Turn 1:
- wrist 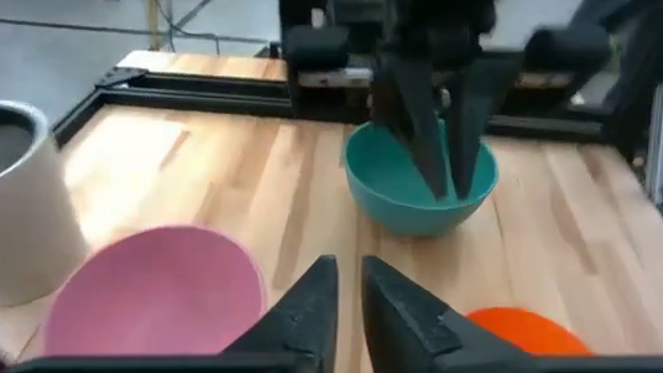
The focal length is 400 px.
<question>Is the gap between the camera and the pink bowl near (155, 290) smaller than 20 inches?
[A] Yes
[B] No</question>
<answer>[A]</answer>
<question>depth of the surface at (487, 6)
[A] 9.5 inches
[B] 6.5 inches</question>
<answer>[A]</answer>
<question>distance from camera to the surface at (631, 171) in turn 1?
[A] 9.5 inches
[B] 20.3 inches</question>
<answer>[B]</answer>
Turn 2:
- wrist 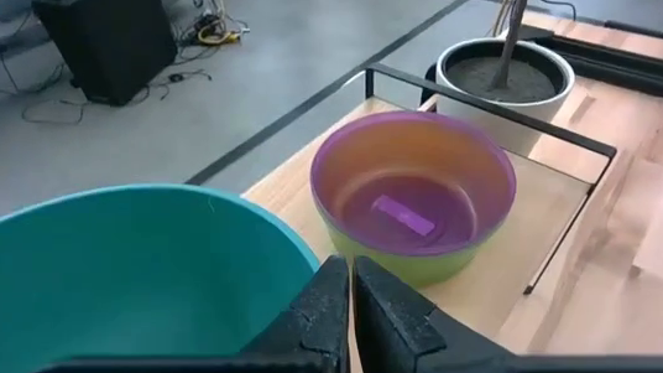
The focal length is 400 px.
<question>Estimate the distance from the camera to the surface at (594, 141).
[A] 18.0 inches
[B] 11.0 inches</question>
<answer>[B]</answer>
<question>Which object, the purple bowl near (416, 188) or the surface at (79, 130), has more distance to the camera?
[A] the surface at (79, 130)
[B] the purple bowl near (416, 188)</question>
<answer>[A]</answer>
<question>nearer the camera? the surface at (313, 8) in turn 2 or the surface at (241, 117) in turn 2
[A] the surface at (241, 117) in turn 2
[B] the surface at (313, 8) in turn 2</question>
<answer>[A]</answer>
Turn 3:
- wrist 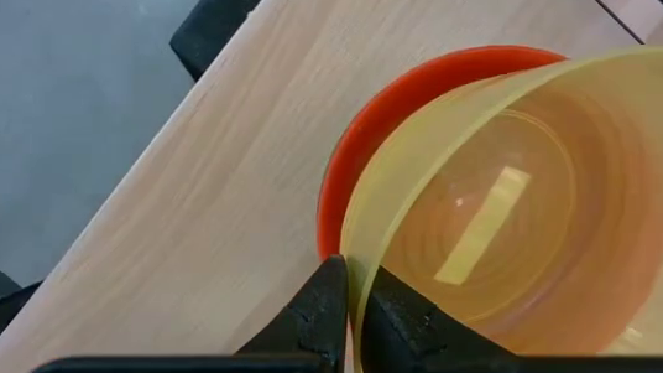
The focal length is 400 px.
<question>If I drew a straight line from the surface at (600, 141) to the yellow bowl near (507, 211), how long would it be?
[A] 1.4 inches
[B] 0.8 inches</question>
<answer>[A]</answer>
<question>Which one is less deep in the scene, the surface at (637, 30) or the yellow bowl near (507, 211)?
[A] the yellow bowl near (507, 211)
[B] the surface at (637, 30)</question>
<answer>[A]</answer>
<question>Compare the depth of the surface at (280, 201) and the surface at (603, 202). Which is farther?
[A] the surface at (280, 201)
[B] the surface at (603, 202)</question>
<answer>[A]</answer>
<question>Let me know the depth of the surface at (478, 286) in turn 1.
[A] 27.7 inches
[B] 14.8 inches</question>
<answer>[B]</answer>
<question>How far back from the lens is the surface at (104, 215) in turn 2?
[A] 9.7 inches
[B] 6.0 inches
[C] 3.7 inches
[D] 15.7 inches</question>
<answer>[B]</answer>
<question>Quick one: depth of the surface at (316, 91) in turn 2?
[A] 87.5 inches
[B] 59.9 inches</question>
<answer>[A]</answer>
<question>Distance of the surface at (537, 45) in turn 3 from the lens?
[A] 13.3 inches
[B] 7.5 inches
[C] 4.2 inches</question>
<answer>[B]</answer>
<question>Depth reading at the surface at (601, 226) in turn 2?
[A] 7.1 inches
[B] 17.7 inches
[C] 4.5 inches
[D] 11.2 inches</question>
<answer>[B]</answer>
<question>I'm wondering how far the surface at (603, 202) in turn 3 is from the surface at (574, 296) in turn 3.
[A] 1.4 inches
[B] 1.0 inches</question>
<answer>[A]</answer>
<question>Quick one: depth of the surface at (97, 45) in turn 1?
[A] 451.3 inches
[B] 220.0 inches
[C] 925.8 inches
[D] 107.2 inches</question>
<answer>[D]</answer>
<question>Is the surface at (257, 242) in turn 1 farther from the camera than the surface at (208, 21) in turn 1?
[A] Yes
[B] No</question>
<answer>[B]</answer>
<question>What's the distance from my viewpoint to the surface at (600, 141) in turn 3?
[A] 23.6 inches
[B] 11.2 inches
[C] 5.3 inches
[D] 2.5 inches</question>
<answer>[C]</answer>
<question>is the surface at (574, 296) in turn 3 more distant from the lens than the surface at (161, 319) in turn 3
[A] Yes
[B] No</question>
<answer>[B]</answer>
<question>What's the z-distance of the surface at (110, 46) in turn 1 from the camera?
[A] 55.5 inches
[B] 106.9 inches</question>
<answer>[B]</answer>
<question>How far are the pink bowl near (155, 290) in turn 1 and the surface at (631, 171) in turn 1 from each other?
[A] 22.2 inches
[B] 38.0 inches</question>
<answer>[A]</answer>
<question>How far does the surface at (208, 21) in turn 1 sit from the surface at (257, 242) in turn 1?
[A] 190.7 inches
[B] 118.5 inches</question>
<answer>[B]</answer>
